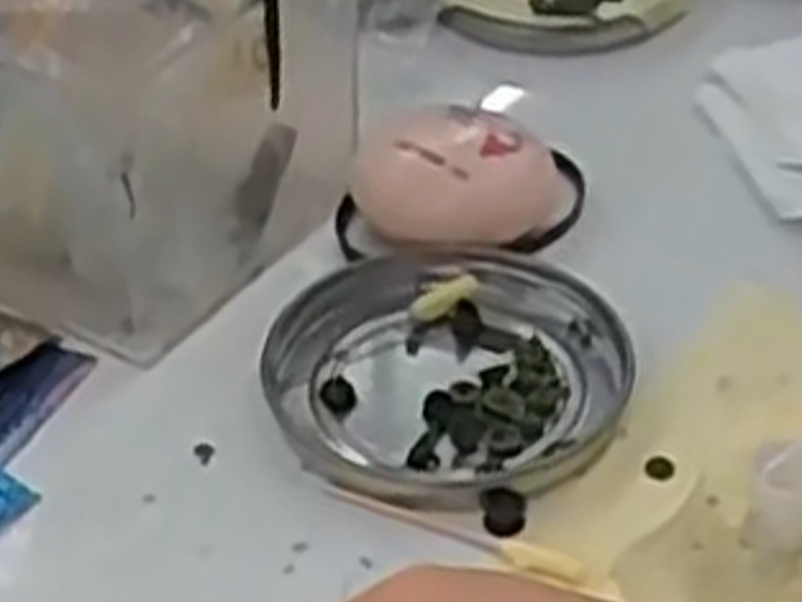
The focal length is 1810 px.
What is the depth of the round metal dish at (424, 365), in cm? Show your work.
Edge pixels: (260, 382), (636, 382)
True size ≈ 8.3 cm
Size in the image = 636 - 260 = 376 px
Depth = focal length * true size / size in the image = 1810 * 8.3 / 376 = 40.0 cm
